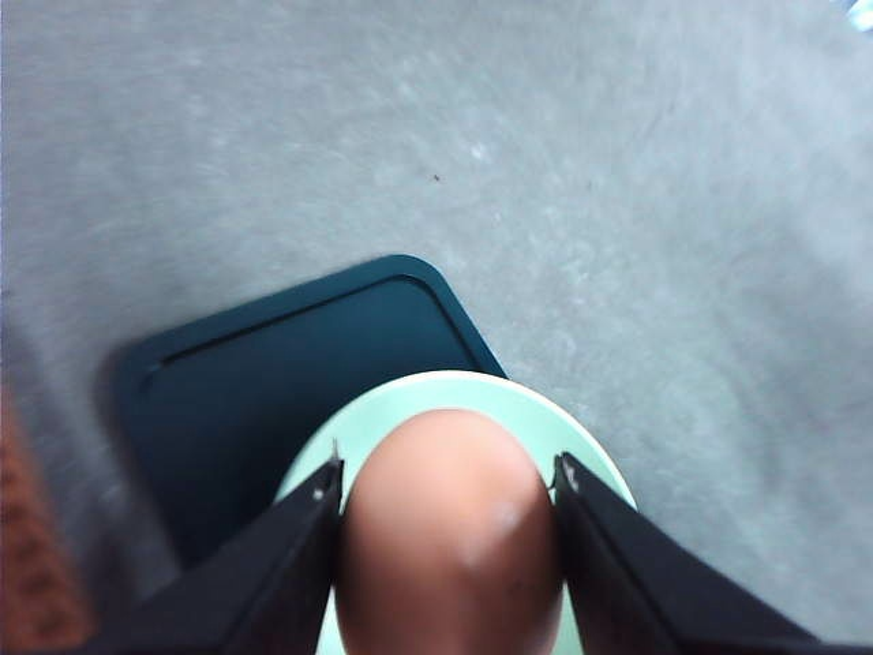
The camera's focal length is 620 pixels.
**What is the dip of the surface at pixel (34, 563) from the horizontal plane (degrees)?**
65 deg

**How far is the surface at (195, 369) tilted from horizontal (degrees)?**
2 deg

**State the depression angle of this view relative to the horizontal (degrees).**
56 deg

